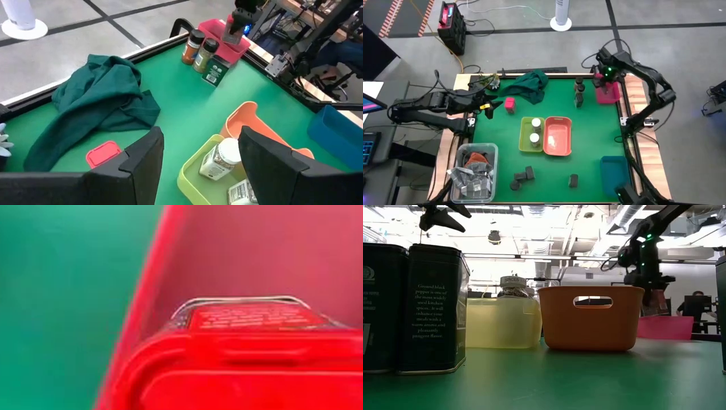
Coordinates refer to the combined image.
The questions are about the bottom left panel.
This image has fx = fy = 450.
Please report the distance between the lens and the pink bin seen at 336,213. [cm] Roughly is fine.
Approx. 21 centimetres

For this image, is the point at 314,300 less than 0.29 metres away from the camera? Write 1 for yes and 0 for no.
1

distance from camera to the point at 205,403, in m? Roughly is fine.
Approx. 0.07 metres

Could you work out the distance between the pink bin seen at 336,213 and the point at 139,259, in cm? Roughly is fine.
Approx. 10 centimetres

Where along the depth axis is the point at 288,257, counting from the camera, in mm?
Approx. 214 millimetres

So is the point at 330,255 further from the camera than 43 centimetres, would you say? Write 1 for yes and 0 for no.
0

